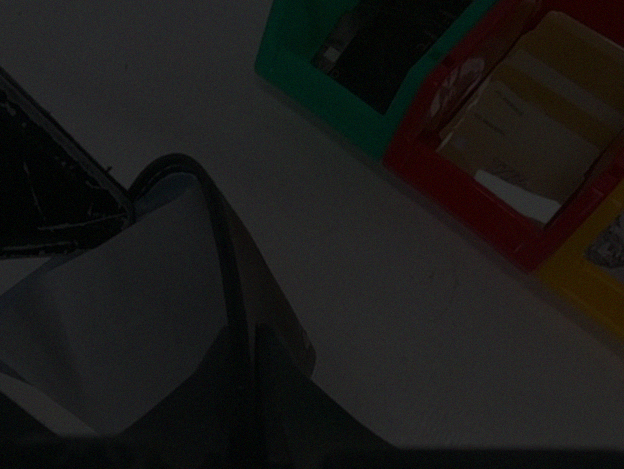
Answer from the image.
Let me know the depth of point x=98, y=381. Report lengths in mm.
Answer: 135 mm.
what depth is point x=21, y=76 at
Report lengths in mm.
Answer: 486 mm.
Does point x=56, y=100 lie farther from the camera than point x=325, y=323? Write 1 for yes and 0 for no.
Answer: 1
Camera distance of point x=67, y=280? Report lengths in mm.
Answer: 126 mm.
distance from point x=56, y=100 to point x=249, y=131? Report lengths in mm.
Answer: 177 mm.
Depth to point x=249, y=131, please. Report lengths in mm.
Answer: 443 mm.
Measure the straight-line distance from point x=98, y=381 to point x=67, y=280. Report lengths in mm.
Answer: 28 mm.
